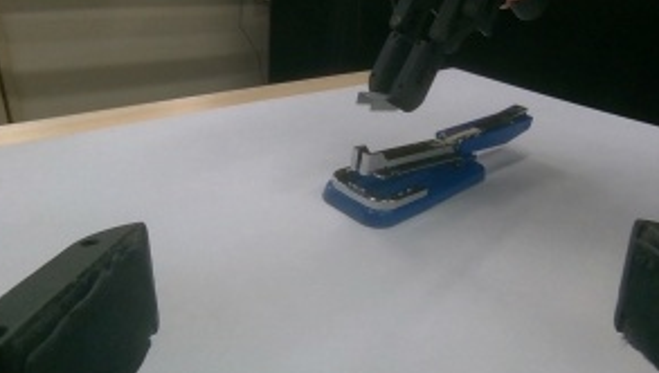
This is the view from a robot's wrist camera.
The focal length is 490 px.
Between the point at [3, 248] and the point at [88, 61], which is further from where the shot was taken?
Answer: The point at [88, 61].
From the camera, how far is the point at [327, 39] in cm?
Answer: Approx. 141.8 centimetres.
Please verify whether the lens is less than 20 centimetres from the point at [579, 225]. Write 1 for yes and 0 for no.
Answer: 0
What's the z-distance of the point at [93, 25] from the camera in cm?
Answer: Approx. 144.0 centimetres.
